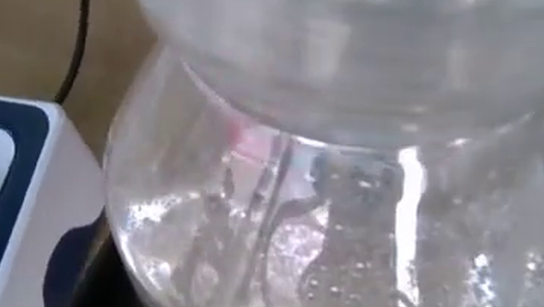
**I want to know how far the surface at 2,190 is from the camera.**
About 18.6cm.

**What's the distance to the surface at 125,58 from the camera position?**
30.4cm.

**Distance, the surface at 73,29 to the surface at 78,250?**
That's roughly 16.1cm.

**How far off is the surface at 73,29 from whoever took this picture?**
Estimated at 31.6cm.

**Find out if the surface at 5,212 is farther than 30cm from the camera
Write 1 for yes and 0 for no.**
0

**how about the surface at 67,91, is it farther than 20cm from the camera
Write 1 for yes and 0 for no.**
1

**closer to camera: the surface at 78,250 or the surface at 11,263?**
The surface at 11,263, I think.

